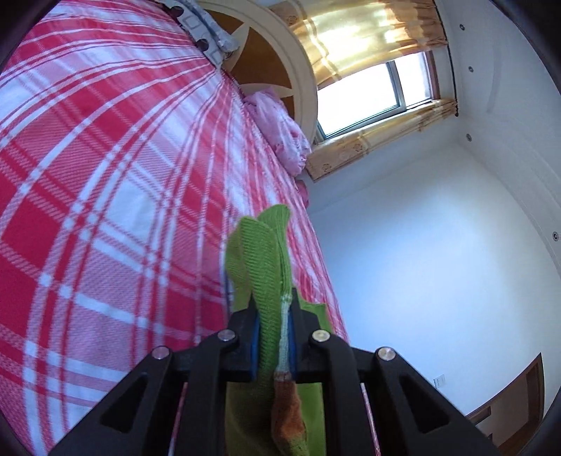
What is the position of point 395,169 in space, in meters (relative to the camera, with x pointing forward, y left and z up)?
(2.007, -1.341, 0.765)

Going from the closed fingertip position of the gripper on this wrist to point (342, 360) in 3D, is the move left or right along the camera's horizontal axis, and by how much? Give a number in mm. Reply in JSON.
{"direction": "right", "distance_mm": 24}

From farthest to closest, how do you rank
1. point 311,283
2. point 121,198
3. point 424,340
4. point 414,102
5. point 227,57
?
1. point 414,102
2. point 424,340
3. point 227,57
4. point 311,283
5. point 121,198

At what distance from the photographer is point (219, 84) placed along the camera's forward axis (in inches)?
26.69

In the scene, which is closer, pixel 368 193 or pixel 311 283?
pixel 311 283

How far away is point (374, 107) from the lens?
153.3 centimetres

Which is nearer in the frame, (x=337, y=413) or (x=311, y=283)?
(x=337, y=413)

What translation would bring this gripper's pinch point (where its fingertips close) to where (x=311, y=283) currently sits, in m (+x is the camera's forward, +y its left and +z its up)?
(0.399, -0.094, -0.076)

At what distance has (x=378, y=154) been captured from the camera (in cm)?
183.6

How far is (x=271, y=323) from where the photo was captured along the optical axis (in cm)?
9.3

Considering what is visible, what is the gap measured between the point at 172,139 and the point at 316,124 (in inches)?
60.52

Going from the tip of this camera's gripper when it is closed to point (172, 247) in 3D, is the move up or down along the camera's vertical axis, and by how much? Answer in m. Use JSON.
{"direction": "up", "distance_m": 0.028}

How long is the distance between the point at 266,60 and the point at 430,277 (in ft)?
6.485

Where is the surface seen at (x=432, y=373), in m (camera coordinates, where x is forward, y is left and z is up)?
(0.985, -1.129, -0.955)

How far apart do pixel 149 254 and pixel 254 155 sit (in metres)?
0.535

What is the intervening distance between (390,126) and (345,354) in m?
2.032

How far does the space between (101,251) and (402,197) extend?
224.8cm

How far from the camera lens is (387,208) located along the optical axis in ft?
6.136

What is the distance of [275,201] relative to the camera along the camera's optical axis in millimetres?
585

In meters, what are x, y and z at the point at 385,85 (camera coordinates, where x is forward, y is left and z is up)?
(1.358, -0.994, 1.380)

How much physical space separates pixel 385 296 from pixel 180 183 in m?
1.686

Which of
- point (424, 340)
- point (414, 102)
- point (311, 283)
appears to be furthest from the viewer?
point (414, 102)

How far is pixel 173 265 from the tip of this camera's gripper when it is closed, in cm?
8.5

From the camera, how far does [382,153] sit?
1.832 metres

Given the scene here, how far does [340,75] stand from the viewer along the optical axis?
1213 mm

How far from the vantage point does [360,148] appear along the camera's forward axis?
160.2 centimetres

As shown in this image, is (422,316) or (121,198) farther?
(422,316)
